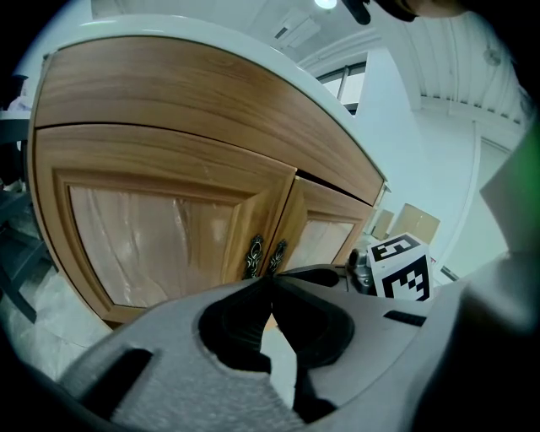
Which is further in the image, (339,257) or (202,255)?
(339,257)

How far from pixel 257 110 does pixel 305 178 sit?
84 millimetres

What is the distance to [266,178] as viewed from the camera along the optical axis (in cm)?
11.5

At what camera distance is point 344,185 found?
0.580 ft

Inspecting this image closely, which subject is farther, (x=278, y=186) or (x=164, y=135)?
(x=278, y=186)

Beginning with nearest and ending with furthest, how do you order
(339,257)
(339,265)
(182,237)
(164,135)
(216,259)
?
(164,135) → (182,237) → (216,259) → (339,265) → (339,257)

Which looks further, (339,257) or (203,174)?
(339,257)

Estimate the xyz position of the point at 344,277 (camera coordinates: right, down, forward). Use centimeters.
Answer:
(9.7, 8.2, 14.1)

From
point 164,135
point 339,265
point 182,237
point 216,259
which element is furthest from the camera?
point 339,265

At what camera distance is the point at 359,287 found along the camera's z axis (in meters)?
0.109

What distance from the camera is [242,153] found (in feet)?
0.316

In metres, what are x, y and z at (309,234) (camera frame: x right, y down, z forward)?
(0.061, 0.031, 0.188)

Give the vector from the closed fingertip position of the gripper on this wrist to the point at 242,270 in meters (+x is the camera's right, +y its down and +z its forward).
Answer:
(-0.042, 0.018, 0.041)

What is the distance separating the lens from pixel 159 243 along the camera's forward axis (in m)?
0.097

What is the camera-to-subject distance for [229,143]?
88mm

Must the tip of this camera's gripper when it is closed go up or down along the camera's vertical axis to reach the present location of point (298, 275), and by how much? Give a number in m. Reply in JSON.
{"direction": "down", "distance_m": 0.038}

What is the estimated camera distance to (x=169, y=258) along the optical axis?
0.108 meters

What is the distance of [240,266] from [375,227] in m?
2.352

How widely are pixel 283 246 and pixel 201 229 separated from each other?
103 mm

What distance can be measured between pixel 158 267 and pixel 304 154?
197 millimetres

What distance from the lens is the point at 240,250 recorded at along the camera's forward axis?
13.8 cm

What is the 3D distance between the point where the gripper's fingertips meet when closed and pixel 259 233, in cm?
4.7

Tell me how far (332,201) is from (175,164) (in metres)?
0.192

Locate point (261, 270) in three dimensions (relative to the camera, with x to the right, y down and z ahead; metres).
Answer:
(-0.011, 0.076, 0.161)

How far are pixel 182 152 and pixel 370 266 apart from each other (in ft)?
0.692

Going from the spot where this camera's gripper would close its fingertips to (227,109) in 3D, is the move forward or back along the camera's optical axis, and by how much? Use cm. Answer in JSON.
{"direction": "back", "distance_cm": 3.5}

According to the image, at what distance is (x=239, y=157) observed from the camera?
97mm
